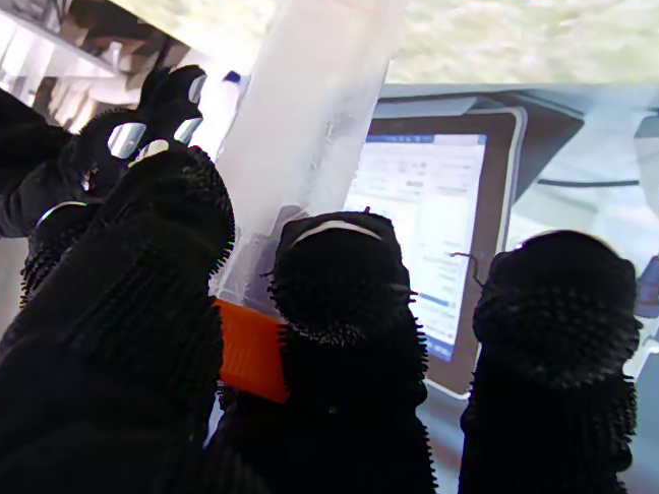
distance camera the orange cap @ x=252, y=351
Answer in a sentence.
Its depth is about 0.118 metres.

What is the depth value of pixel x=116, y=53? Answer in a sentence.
I'd say 1.461 metres.

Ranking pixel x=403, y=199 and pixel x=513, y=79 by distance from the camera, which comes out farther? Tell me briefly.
pixel x=403, y=199

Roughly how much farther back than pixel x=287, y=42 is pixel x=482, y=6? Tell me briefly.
Just about 0.366 metres.

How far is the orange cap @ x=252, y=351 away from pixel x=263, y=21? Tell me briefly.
Around 0.651 metres.

